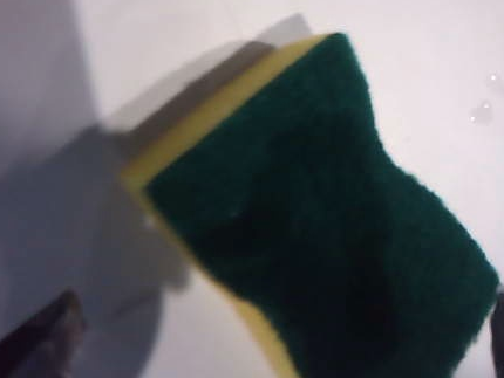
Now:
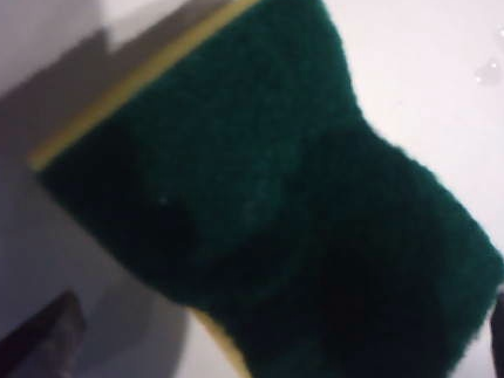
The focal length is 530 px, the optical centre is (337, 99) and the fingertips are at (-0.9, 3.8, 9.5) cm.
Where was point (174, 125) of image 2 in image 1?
[243, 151]
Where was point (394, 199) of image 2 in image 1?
[408, 219]
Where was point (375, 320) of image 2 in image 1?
[393, 320]
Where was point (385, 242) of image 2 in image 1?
[401, 255]
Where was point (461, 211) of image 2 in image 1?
[462, 231]
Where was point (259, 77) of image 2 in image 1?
[306, 115]
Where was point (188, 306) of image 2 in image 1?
[247, 301]
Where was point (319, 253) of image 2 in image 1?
[349, 261]
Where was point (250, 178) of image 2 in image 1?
[297, 197]
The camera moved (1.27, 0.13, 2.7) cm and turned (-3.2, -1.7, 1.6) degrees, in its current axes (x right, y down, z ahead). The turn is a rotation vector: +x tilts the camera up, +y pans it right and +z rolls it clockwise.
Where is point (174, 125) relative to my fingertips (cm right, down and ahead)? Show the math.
In image 1: (243, 151)
Lens distortion: small
With the camera's turn undone = (243, 151) rotated by (3.2, 1.7, -1.6) degrees = (261, 123)
Disparity in x = 261 − 174 = 87 px
Pixels from centre = 261 − 337 = -76 px
Depth = (focal length × move right − pixels from centre × move ahead) / disparity = (530 × 1.27 − (-76) × 2.7) / 87 = (673.1 − (-205.2)) / 87 = 878.3 / 87 = 10.1 cm
Right of the camera = (x − centre x) × depth / focal length = (174 − 337) × 10.1 / 530 = -3.1 cm
Down from the camera = (y − centre y) × depth / focal length = (125 − 99) × 10.1 / 530 = 0.5 cm
From the fingertips = (right, down, depth) − fingertips = (-3.1, 0.5, 10.1) − (-0.9, 3.8, 9.5) = (-2.2, -3.3, 0.6) cm
If I closed now, would that point be between the fingertips? no
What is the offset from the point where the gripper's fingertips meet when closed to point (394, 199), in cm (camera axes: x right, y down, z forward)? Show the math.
In image 1: (408, 219)
Lens distortion: small
With the camera's turn undone = (408, 219) rotated by (3.2, 1.7, -1.6) degrees = (426, 186)
Disparity in x = 426 − 394 = 32 px
Pixels from centre = 426 − 337 = 89 px
Depth = (focal length × move right − pixels from centre × move ahead) / disparity = (530 × 1.27 − 89 × 2.7) / 32 = (673.1 − 240.3) / 32 = 432.8 / 32 = 13.5 cm
Right of the camera = (x − centre x) × depth / focal length = (394 − 337) × 13.5 / 530 = 1.5 cm
Down from the camera = (y − centre y) × depth / focal length = (199 − 99) × 13.5 / 530 = 2.5 cm
From the fingertips = (right, down, depth) − fingertips = (1.5, 2.5, 13.5) − (-0.9, 3.8, 9.5) = (2.4, -1.3, 4.0) cm
If I closed now, would that point be between the fingertips? no
